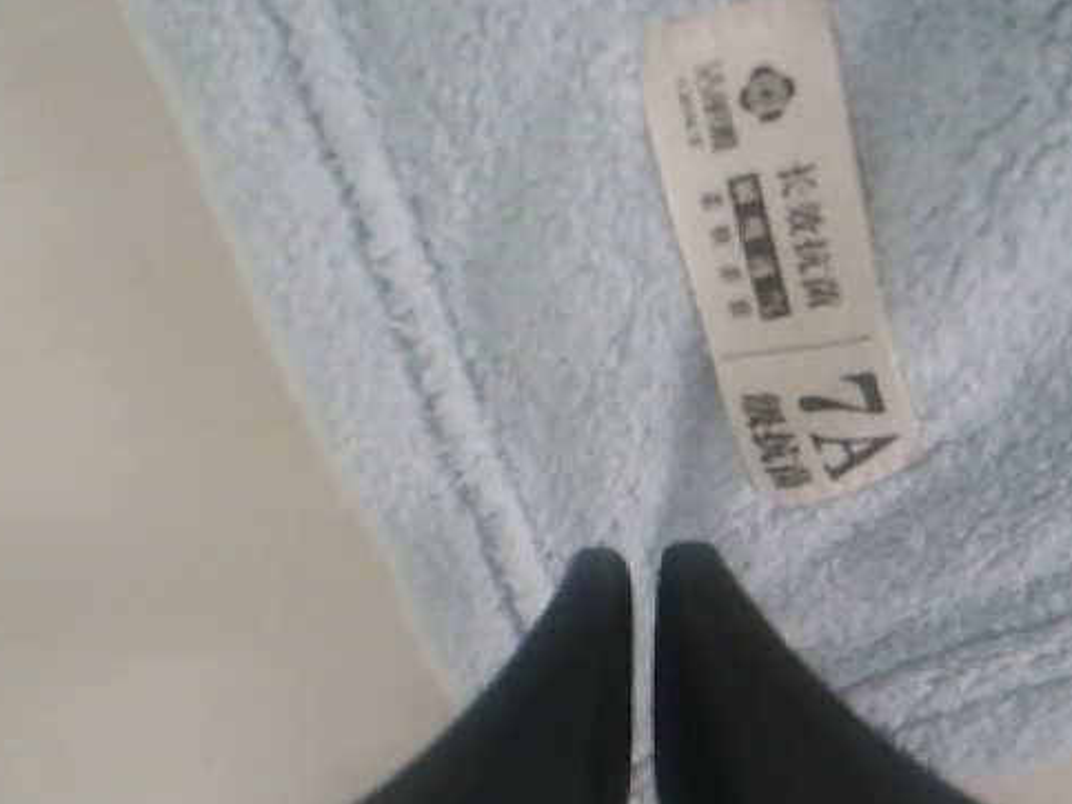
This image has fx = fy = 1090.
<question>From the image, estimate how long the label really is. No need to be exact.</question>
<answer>About 2 inches.</answer>
